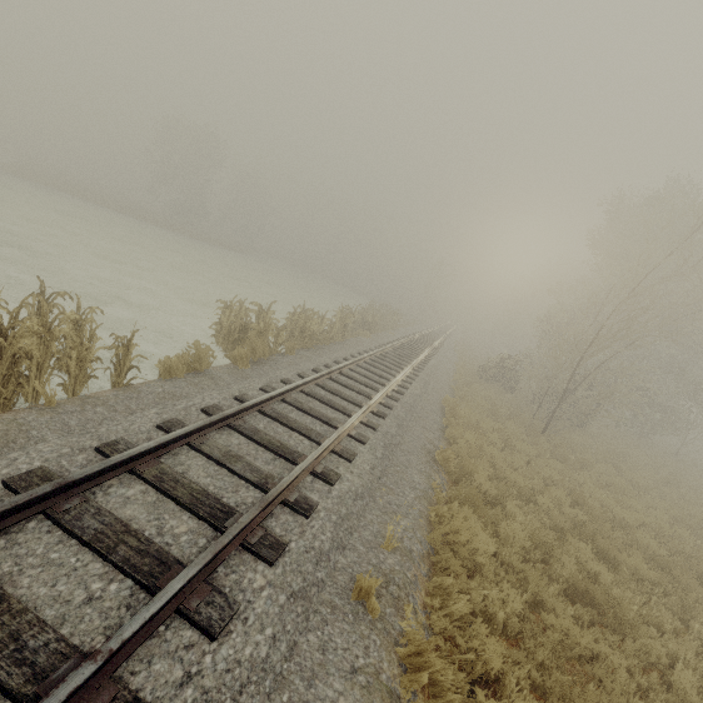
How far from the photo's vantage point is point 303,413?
8164mm

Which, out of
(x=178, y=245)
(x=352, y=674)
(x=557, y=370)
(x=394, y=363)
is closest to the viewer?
(x=352, y=674)

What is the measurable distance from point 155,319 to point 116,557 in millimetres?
10983

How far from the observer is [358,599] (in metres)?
4.34

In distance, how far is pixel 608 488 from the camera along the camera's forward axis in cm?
1285

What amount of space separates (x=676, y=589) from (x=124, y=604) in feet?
32.3

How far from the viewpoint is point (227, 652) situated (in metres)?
3.11

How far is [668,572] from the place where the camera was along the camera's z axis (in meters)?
8.96

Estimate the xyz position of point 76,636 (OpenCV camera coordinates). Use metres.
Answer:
(-1.95, 2.02, 2.77)

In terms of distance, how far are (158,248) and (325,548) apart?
29198mm

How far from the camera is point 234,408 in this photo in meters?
6.56

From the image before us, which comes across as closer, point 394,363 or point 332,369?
point 332,369

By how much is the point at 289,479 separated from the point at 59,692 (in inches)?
124

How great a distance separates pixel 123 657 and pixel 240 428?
3796mm

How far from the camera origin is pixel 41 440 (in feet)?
15.1

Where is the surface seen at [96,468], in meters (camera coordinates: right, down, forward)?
(-2.63, 1.20, 4.02)

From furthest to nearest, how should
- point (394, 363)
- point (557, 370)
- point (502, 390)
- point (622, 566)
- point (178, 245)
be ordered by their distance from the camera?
point (178, 245) → point (502, 390) → point (557, 370) → point (394, 363) → point (622, 566)

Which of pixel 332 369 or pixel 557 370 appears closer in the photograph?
pixel 332 369

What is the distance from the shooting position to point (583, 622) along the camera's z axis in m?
6.38

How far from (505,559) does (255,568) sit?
470 centimetres

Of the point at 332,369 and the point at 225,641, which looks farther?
the point at 332,369

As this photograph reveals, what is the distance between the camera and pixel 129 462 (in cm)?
450

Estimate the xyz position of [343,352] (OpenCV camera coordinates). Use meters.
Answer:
(-0.35, 0.03, 15.61)
